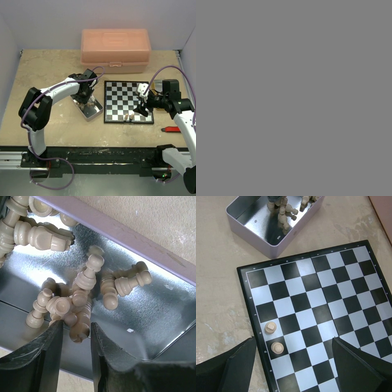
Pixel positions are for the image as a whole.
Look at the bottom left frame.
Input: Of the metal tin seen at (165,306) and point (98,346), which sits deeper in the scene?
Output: The metal tin seen at (165,306)
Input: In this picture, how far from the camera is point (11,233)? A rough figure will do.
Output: 12cm
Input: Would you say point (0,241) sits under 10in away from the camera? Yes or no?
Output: Yes
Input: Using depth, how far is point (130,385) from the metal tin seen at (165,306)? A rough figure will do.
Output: 14cm
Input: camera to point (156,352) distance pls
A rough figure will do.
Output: 20cm
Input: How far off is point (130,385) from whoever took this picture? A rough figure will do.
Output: 4cm
